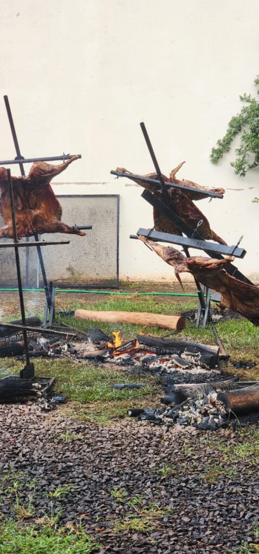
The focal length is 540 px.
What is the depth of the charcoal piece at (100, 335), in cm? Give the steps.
Opposite edges: (89, 328), (111, 342)
True size ≈ 36.6 cm
Size in pixels = √((111 - 89)² + (342 - 328)²) = 26 px
Depth = focal length · true size / size in pixels = 540 · 36.6 / 26 = 760.2 cm
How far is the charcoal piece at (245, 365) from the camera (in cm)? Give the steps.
Opposite edges: (232, 363), (256, 365)
True size ≈ 30.2 cm
Size in pixels = √((256 - 232)² + (365 - 363)²) = 24 px
Depth = focal length · true size / size in pixels = 540 · 30.2 / 24 = 679.5 cm
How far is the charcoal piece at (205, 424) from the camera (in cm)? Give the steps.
Opposite edges: (197, 427), (216, 427)
True size ≈ 17.3 cm
Size in pixels = 216 - 197 = 19 px
Depth = focal length · true size / size in pixels = 540 · 17.3 / 19 = 491.7 cm
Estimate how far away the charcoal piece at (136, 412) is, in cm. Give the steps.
Opposite edges: (127, 413), (144, 411)
True size ≈ 16.4 cm
Size in pixels = √((144 - 127)² + (413 - 411)²) = 17 px
Depth = focal length · true size / size in pixels = 540 · 16.4 / 17 = 520.9 cm
